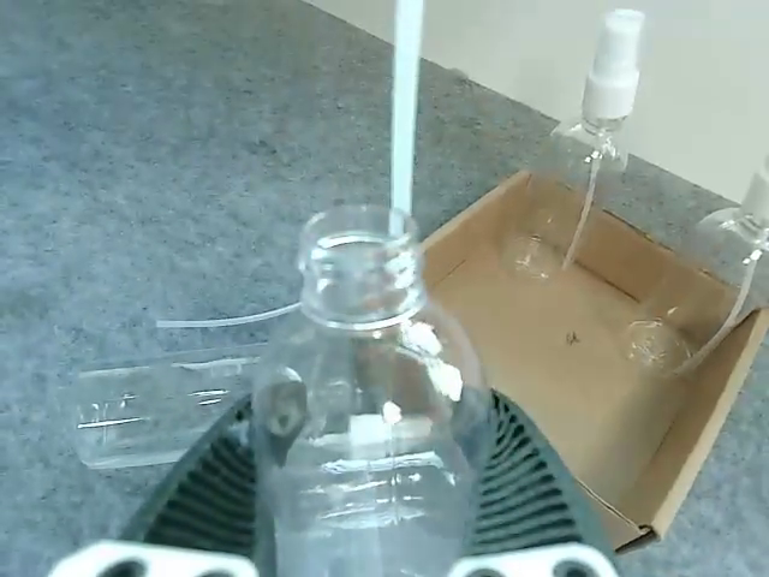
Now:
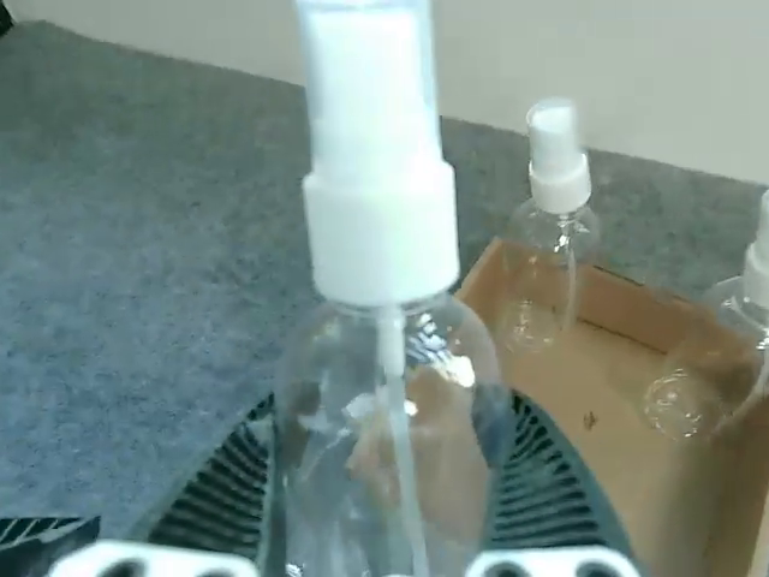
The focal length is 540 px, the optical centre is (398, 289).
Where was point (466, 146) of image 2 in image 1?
[505, 115]
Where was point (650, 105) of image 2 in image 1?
[673, 116]
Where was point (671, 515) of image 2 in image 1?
[627, 423]
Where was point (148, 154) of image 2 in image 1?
[212, 42]
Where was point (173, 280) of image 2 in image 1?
[215, 142]
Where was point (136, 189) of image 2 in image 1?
[195, 65]
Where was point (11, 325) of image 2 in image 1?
[51, 135]
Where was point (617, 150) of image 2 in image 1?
[633, 154]
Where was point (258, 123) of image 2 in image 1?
[320, 47]
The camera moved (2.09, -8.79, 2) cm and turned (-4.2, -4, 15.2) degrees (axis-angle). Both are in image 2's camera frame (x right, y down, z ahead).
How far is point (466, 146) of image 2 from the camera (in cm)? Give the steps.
Same point in image 1: (505, 115)
Lens distortion: small
Corrected for the turn = (505, 115) rotated by (4.2, 4, -15.2) degrees = (491, 40)
Parallax in y = 40 - 146 = -106 px
Pixels from centre = 40 - 289 = -249 px
Depth = (focal length · move down - pixels from centre · move ahead) / parallax = (540 · (-8.79) - (-249) · 2) / (-106) = (-4746.6 - (-498)) / (-106) = -4248.6 / (-106) = 40.1 cm
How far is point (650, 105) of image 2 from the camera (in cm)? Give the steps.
Same point in image 1: (673, 116)
Lens distortion: small
Corrected for the turn = (673, 116) rotated by (4.2, 4, -15.2) degrees = (667, -12)
Parallax in y = -12 - 105 = -117 px
Pixels from centre = -12 - 289 = -301 px
Depth = (focal length · move down - pixels from centre · move ahead) / parallax = (540 · (-8.79) - (-301) · 2) / (-117) = (-4746.6 - (-602)) / (-117) = -4144.6 / (-117) = 35.4 cm
